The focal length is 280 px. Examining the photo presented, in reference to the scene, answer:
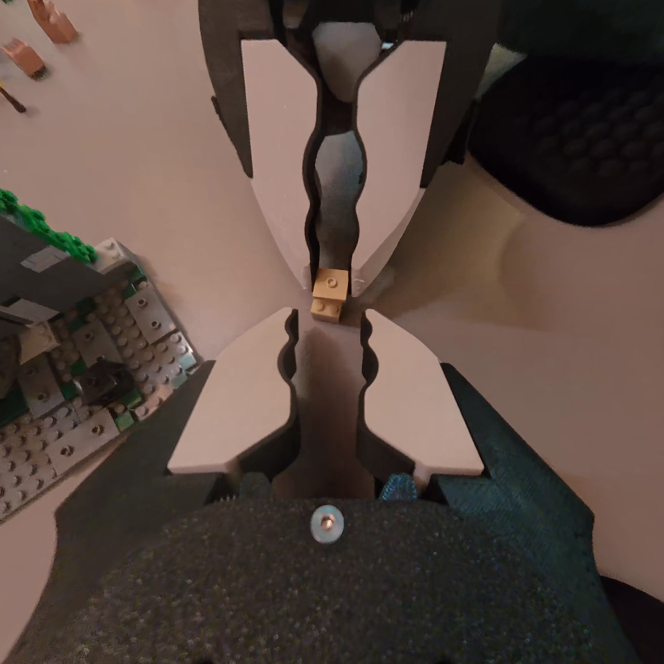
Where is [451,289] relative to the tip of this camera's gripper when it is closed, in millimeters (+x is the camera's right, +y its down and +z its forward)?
(72, -16, 21)

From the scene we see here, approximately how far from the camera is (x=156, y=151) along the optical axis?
0.652 feet

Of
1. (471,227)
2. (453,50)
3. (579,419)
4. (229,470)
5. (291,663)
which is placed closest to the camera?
(291,663)

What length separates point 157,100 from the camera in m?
0.213

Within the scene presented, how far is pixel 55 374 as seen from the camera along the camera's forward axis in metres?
0.150

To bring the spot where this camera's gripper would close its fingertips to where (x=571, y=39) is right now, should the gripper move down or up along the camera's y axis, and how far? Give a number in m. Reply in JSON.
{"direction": "up", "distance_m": 0.176}

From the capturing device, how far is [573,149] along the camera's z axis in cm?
16.9

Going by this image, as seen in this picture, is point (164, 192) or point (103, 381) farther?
point (164, 192)

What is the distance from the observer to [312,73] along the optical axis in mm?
94

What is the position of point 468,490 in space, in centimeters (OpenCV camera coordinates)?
(2.9, 3.3, 5.8)

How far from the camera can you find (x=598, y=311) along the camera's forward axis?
0.158 meters

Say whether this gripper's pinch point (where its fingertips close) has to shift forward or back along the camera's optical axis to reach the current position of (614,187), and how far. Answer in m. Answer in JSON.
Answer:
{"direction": "forward", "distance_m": 0.019}

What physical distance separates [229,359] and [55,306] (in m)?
0.135

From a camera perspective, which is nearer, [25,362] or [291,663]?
[291,663]

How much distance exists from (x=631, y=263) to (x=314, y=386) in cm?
20.2

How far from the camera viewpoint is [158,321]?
15.4 centimetres

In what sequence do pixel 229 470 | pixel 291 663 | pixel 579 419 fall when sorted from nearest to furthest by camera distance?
pixel 291 663, pixel 229 470, pixel 579 419

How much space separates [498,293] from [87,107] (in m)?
0.324

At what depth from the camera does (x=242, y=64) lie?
9.6 centimetres

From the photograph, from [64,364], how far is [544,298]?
0.270 meters

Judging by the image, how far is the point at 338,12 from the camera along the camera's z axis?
93 millimetres

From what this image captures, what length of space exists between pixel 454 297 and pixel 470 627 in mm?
148

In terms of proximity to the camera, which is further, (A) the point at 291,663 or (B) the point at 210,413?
(B) the point at 210,413

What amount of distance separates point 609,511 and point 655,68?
0.908 ft

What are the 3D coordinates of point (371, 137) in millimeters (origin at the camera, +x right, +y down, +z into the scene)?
(14, -70, 100)

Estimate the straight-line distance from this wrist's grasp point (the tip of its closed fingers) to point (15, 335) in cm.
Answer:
17.2

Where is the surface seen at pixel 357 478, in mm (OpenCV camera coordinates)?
(12, 71, 136)
